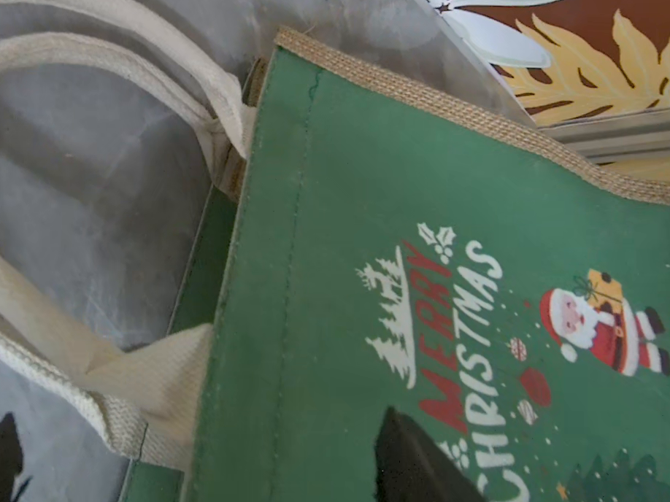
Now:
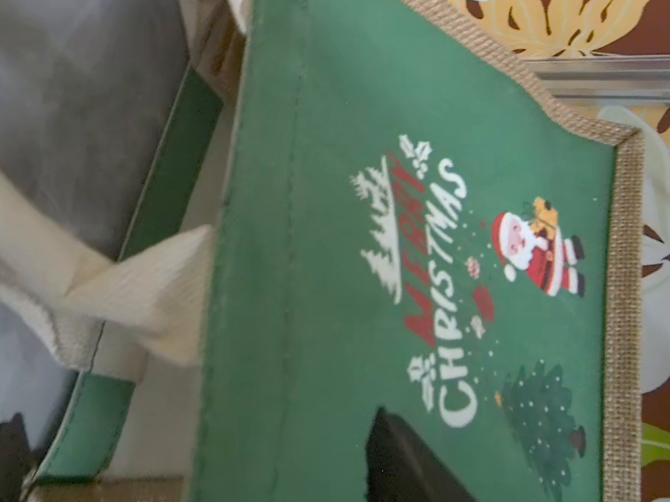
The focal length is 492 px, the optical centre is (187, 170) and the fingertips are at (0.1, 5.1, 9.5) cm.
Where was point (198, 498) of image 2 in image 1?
out of view
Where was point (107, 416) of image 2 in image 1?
out of view
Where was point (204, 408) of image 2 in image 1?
[194, 478]
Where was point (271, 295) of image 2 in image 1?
[264, 382]
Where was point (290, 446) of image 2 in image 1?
out of view
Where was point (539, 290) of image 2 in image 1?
[610, 370]
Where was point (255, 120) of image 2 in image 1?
[252, 230]
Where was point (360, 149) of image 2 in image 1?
[368, 243]
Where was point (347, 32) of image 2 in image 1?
[347, 140]
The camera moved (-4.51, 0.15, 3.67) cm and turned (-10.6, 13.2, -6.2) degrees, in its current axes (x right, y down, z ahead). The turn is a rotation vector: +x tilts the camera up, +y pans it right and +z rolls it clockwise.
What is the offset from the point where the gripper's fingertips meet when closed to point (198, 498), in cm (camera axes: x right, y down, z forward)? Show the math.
Match in image 1: out of view, so can't triangulate
Estimated depth ≈ 10.2 cm
Right of the camera ≈ 0.2 cm
Down from the camera ≈ 6.4 cm
Offset = (right, down, depth) - fingertips = (0.2, 6.4, 10.2) - (0.1, 5.1, 9.5) = (0.1, 1.3, 0.7) cm
Between the fingers? maybe
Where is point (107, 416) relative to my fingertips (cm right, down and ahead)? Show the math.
Match in image 1: out of view, so can't triangulate
Estimated depth ≈ 19.0 cm
Right of the camera ≈ -3.1 cm
Down from the camera ≈ 8.9 cm
Offset = (right, down, depth) - fingertips = (-3.1, 8.9, 19.0) - (0.1, 5.1, 9.5) = (-3.2, 3.8, 9.5) cm
Between the fingers? no
